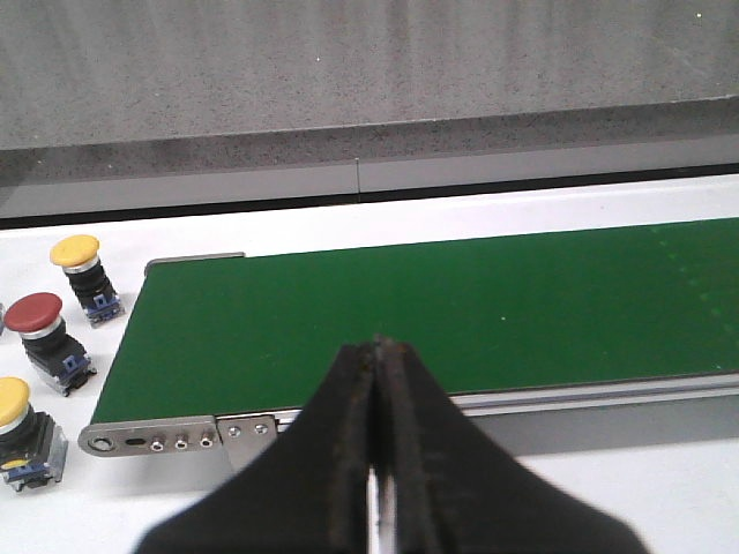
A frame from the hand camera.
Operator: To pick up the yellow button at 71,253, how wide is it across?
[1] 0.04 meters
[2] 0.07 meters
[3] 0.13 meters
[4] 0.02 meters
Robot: 1
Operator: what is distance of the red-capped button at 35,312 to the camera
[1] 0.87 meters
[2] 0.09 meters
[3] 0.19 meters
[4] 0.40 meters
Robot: 4
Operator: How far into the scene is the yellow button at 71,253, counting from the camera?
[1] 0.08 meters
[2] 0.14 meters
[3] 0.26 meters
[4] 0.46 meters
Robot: 4
